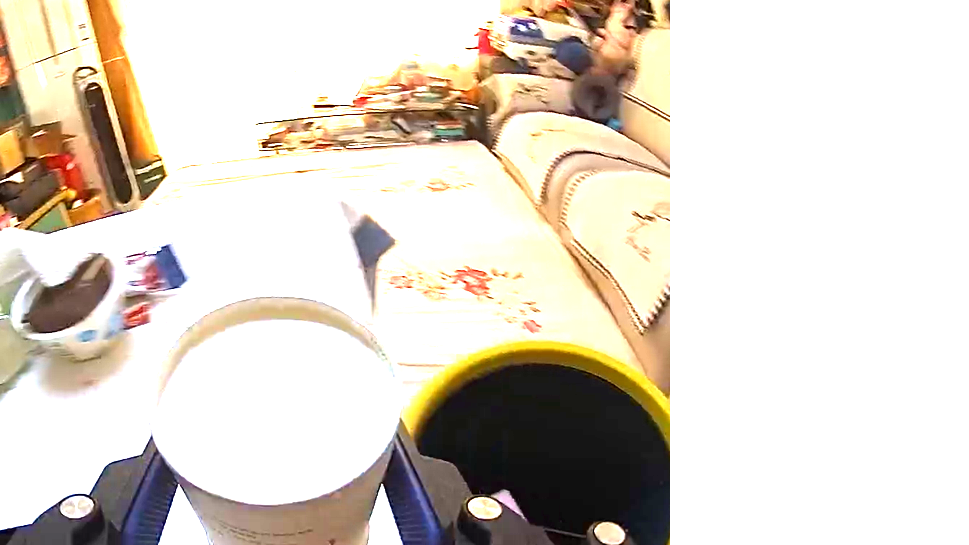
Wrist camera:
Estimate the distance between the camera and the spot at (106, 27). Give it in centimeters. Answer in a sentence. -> The distance between the lens and the spot at (106, 27) is 229 cm.
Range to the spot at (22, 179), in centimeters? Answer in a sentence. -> Looking through the camera, the spot at (22, 179) is about 176 cm away.
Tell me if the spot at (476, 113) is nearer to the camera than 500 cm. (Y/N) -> Y.
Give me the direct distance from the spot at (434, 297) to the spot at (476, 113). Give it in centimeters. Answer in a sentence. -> distance from the spot at (434, 297) to the spot at (476, 113) is roughly 161 cm
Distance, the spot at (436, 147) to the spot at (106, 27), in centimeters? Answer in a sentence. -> Going straight from the spot at (436, 147) to the spot at (106, 27) covers 220 cm.
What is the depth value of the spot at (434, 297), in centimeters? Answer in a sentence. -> The range from the camera to the spot at (434, 297) is 121 cm.
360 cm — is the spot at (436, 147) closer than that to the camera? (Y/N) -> Y.
